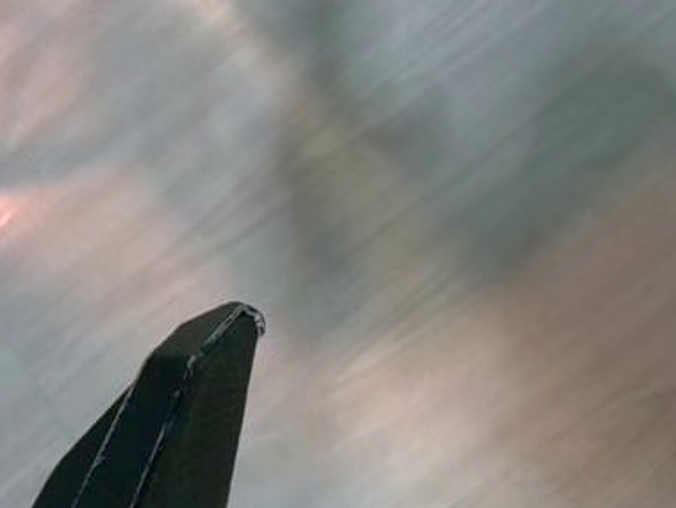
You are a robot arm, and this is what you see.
estimated depth of pixel <530, 284> - 44 centimetres
camera depth of pixel <127, 6> - 49 centimetres
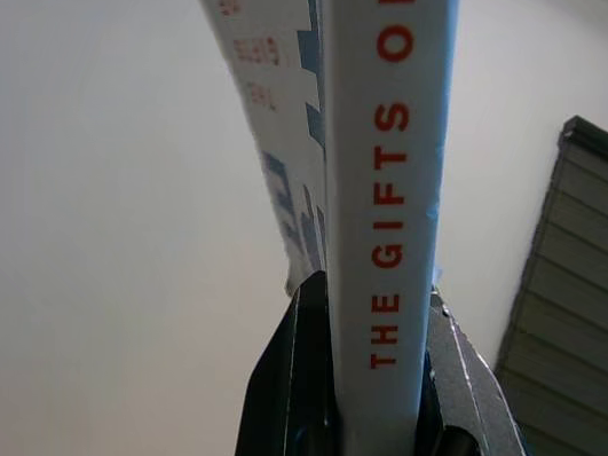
estimated depth of pixel <539, 336> - 86 centimetres
camera depth of pixel <488, 383> - 7 centimetres
